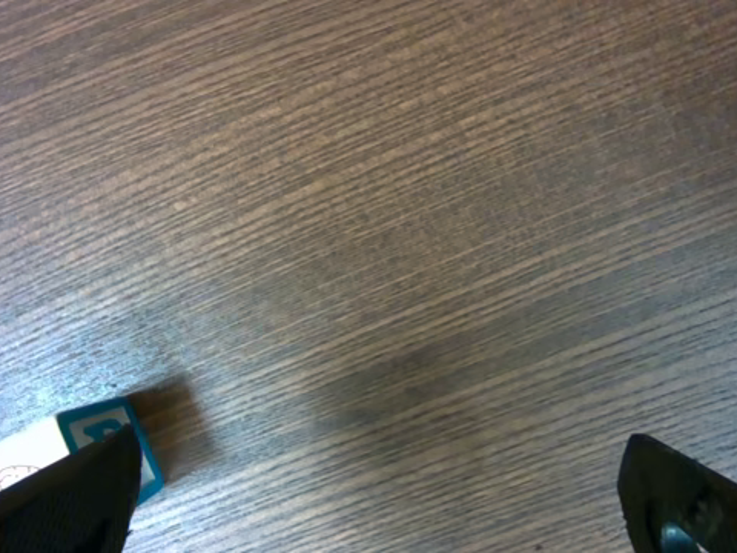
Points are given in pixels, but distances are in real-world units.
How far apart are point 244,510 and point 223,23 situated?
0.147m

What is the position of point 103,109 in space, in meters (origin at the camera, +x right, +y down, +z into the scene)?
(-0.083, -0.052, 0.157)

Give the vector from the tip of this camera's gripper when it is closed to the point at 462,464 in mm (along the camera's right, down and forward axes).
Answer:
(24, 17, 42)

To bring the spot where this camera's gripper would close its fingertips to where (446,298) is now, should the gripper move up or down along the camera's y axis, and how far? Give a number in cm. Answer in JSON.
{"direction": "up", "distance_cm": 2.8}

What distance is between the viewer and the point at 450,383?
13.9 cm

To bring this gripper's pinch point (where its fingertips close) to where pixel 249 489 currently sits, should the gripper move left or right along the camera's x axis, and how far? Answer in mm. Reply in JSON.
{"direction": "left", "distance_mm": 36}

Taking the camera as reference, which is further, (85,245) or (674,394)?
(85,245)

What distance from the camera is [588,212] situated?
138mm

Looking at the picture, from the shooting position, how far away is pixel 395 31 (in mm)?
148

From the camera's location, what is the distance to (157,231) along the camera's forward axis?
0.152 meters

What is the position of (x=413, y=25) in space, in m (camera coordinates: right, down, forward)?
(0.014, -0.075, 0.148)

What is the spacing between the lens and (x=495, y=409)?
0.137 metres

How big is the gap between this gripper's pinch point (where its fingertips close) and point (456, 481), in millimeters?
53

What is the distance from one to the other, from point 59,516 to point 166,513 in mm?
82

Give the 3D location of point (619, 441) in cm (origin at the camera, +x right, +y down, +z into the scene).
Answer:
(6.8, 4.5, 13.3)

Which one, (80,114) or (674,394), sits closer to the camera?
(674,394)

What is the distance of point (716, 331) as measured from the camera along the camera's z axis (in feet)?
0.433

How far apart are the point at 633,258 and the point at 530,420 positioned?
53 millimetres

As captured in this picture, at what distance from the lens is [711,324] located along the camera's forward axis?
132mm

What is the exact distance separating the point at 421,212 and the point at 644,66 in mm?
76

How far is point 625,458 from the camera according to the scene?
0.304 ft

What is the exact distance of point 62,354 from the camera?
152mm

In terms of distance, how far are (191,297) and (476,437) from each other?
9.2 centimetres

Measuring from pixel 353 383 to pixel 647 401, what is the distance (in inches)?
3.17
